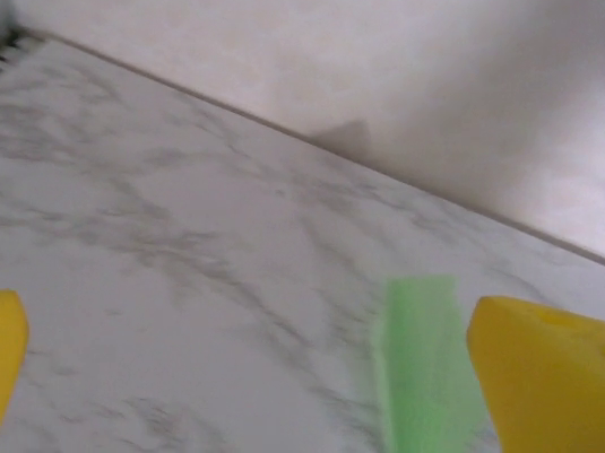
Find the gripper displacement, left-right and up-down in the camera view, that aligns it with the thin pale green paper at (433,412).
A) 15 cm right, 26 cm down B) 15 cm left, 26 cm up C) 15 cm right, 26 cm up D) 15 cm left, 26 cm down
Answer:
A) 15 cm right, 26 cm down
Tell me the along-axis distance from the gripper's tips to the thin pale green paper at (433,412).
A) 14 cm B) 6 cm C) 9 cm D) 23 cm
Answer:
A) 14 cm
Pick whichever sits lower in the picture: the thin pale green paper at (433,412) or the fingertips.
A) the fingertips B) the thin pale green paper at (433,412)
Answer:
B) the thin pale green paper at (433,412)
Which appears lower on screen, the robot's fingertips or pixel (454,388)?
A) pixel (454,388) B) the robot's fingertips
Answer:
A) pixel (454,388)
